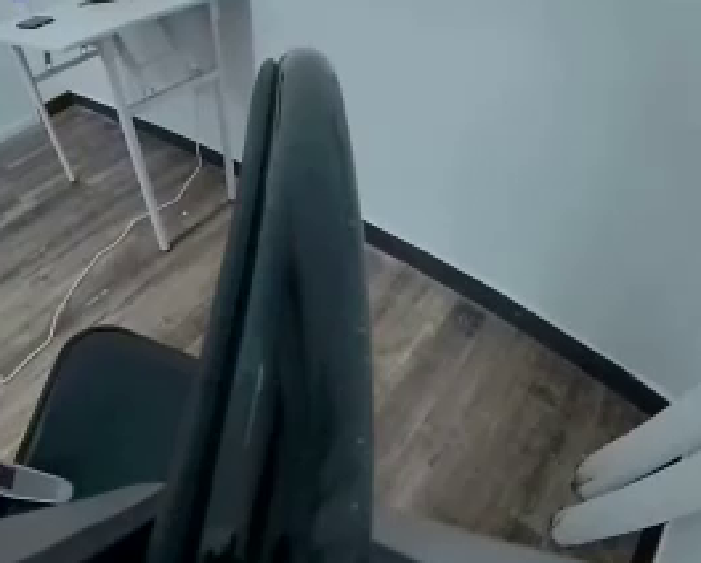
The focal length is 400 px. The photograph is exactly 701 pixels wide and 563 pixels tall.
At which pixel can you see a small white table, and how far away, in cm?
(136,14), 83.3 cm

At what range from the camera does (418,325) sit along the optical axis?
4.101 feet

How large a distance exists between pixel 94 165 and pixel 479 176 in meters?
1.732

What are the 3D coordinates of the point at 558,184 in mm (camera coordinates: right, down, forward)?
(513, -231, 972)

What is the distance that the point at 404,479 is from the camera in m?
0.948

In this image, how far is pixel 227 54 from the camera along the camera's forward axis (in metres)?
1.236

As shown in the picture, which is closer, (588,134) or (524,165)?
(588,134)

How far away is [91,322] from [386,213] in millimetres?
1034

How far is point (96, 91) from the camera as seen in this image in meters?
1.921

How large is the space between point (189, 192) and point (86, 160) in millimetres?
721

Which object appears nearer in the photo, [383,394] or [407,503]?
[407,503]

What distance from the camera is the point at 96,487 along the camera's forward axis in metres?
0.315

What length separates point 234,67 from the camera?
125.9 centimetres

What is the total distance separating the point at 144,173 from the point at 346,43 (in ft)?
2.297

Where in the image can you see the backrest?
(272,309)

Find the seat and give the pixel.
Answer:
(91, 404)

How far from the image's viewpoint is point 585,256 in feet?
3.406

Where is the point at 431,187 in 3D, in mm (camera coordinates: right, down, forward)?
(239, -270, 1181)

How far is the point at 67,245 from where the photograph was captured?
132.3 centimetres

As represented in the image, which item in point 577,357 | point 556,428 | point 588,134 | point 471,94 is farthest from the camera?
point 577,357
